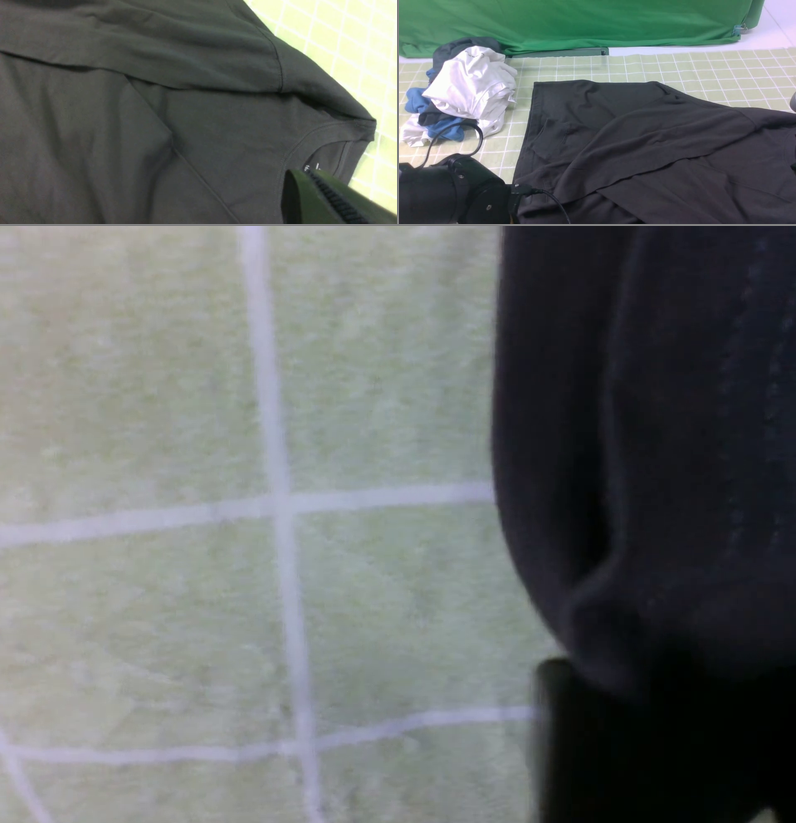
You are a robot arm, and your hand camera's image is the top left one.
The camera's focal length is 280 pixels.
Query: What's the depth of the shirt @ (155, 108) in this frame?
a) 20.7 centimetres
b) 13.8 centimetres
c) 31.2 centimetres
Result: c)
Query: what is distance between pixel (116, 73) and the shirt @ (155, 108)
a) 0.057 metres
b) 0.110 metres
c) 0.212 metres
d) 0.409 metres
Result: a)
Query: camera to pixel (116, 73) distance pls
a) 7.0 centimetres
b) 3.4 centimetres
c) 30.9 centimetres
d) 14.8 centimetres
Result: c)
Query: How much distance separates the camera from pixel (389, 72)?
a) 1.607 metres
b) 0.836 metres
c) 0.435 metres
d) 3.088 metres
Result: c)
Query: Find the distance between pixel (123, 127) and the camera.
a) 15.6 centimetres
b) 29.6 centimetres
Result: b)
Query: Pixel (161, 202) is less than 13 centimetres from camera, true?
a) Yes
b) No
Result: b)
